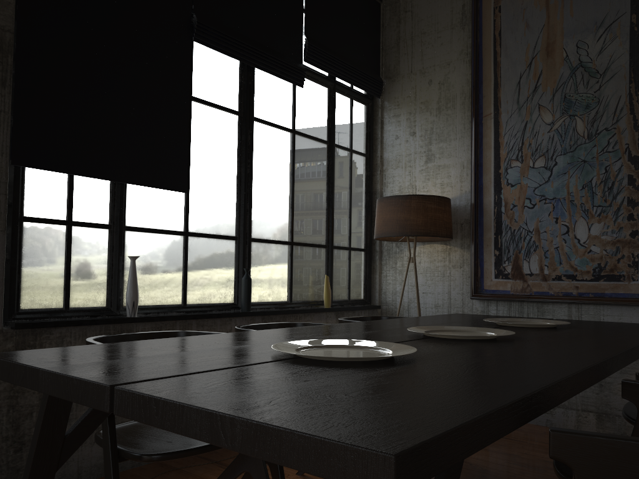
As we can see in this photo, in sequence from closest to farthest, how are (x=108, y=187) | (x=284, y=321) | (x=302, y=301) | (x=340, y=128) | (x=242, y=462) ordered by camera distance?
(x=242, y=462), (x=108, y=187), (x=284, y=321), (x=302, y=301), (x=340, y=128)

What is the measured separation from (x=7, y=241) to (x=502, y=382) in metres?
2.84

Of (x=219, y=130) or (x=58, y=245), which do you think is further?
(x=219, y=130)

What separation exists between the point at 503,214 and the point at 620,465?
439 cm

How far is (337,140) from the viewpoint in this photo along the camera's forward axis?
18.5 ft

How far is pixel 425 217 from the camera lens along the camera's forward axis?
501cm

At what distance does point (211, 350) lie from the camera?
2.06 meters

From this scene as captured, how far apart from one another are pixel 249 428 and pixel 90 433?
1.26 meters

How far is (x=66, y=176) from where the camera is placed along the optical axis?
3.44 metres

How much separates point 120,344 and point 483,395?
1.46 m

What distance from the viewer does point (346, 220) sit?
574cm

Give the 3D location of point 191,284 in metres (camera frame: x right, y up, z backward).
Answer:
(-0.97, -0.20, -4.19)

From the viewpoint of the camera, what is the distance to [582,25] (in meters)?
4.80

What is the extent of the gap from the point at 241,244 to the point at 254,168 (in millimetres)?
675

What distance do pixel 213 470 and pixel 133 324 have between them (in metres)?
1.10

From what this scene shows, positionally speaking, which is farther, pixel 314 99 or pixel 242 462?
pixel 314 99

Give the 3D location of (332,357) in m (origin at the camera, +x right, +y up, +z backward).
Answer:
(0.04, -0.32, -1.78)

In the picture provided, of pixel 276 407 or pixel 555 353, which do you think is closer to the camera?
pixel 276 407

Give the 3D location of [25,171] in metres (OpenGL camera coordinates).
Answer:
(-1.73, 0.51, -3.25)

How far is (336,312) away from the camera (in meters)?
5.42

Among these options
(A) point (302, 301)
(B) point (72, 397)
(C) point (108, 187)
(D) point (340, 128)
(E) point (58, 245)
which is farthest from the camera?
(D) point (340, 128)

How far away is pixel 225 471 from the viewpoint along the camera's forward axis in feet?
9.14

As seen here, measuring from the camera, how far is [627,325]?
12.1 feet
